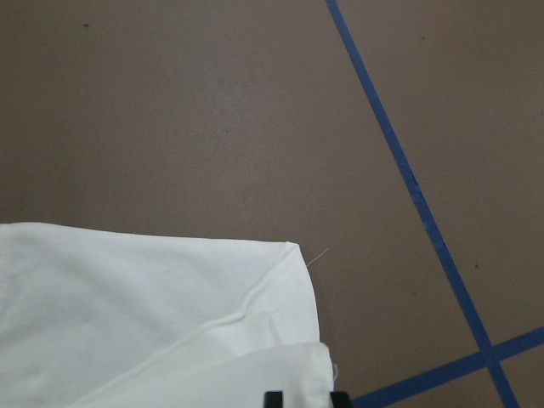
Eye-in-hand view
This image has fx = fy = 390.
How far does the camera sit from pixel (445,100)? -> Approx. 0.339 m
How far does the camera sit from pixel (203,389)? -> Approx. 0.220 m
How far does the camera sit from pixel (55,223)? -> Approx. 0.251 m
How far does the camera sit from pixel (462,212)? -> Approx. 0.298 m
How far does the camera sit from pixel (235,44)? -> Approx. 0.329 m
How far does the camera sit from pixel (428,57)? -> Approx. 0.355 m
